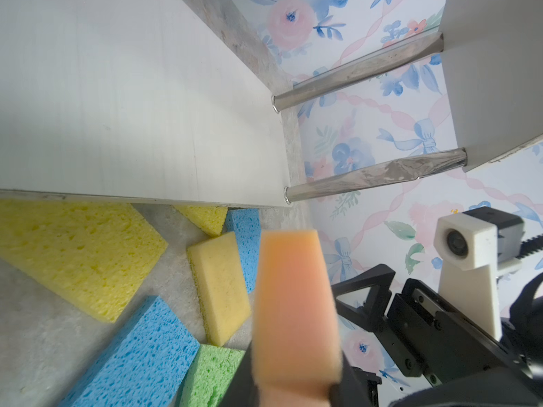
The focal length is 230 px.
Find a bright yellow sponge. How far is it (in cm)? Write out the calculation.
Pixel: (212, 255)
Edges: (209, 239), (232, 334)
Size in the image = √((232 − 209)² + (334 − 239)²) = 98 px
Physical size ≈ 11.6 cm
Depth = focal length × physical size ÷ size in the image = 230 × 11.6 ÷ 98 = 27.2 cm
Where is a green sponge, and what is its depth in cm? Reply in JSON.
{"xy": [216, 361], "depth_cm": 26.4}
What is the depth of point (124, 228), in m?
0.199
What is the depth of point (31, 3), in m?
0.127
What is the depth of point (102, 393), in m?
0.166
